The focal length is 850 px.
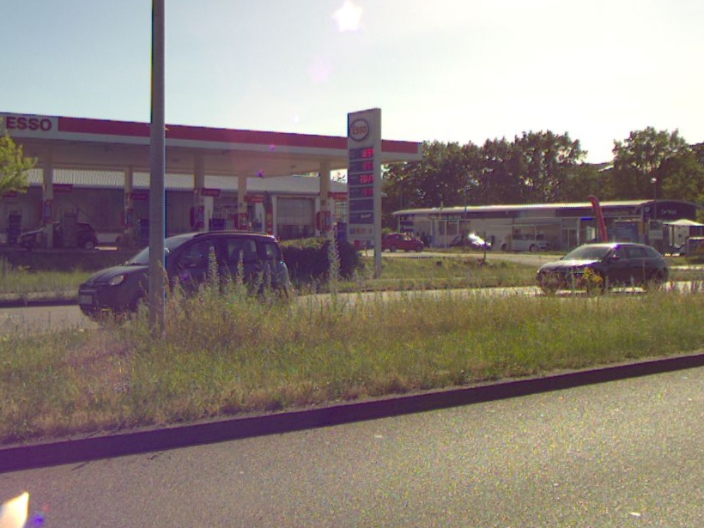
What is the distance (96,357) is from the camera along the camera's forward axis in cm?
657

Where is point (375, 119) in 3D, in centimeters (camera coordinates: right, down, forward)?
(84, -547, 3369)

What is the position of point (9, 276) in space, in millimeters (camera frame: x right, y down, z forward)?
(-9941, 363, 23384)

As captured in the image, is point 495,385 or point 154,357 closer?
point 154,357

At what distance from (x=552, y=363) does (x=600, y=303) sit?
4.52 m

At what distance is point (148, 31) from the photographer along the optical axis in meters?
8.63

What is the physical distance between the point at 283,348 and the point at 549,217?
70903mm

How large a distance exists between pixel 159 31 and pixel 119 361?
11.8ft

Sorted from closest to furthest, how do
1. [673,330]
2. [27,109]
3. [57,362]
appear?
[57,362] < [673,330] < [27,109]

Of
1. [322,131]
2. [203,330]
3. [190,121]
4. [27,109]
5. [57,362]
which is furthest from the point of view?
[322,131]

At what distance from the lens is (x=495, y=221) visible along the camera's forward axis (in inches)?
3188

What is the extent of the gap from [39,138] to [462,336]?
33.1 meters

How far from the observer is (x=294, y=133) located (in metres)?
41.7

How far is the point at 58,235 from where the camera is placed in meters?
37.6

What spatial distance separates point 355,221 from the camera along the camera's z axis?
34520 mm

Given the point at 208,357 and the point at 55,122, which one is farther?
the point at 55,122

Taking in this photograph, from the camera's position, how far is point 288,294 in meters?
9.71

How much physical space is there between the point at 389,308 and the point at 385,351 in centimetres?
246

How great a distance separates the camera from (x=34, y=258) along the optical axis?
30.0 m

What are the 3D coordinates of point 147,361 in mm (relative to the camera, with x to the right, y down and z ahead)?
(-1644, 754, 6638)

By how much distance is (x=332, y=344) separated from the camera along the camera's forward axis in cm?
761

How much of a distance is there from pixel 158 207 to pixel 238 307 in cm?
133
